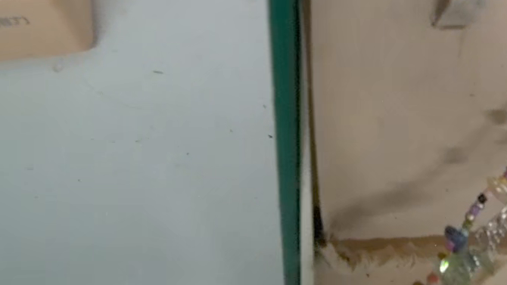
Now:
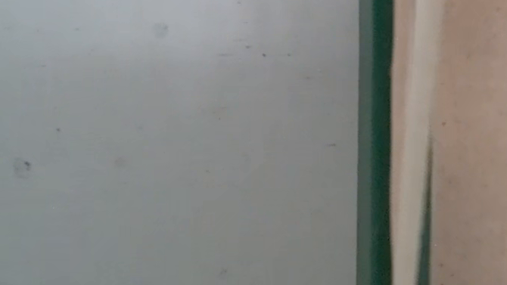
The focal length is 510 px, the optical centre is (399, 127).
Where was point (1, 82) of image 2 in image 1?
out of view
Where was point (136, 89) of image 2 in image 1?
out of view
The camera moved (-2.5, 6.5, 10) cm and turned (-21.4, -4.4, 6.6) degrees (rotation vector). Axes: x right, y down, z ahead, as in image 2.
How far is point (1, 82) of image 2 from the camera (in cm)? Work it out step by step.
In image 1: out of view, so can't triangulate
Depth by eye ≈ 12.5 cm
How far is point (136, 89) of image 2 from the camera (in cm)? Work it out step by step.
In image 1: out of view, so can't triangulate
Depth by eye ≈ 12.8 cm
